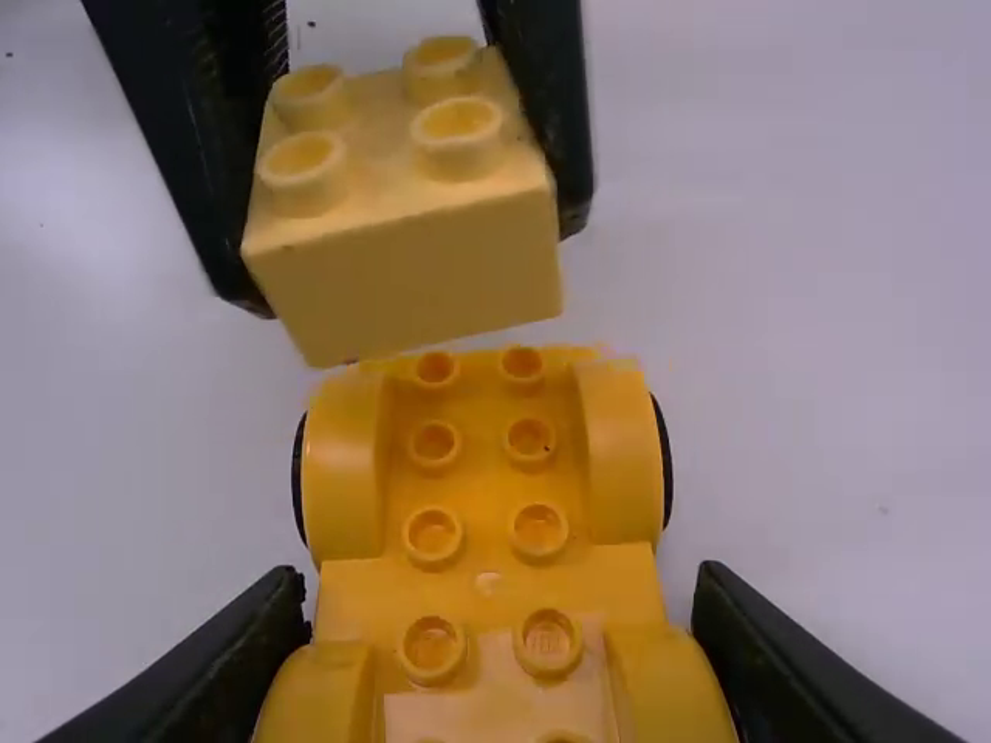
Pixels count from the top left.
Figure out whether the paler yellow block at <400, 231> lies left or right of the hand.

I'd say left.

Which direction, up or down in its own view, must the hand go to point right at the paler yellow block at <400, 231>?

Direction: up.

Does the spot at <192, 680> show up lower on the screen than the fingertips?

Yes.

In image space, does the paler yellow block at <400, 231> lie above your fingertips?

Yes.

